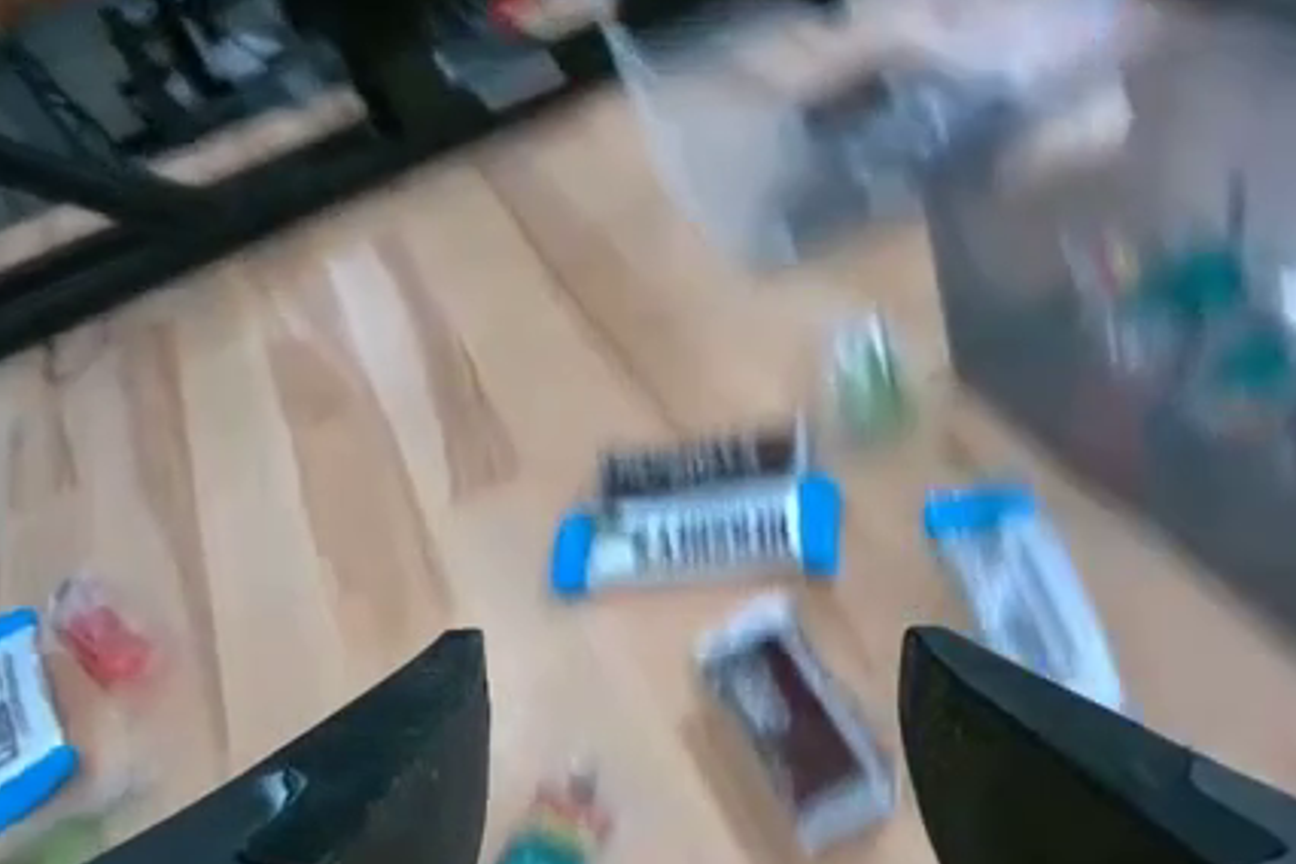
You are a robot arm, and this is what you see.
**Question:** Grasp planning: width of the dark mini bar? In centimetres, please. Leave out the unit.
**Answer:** 2.9

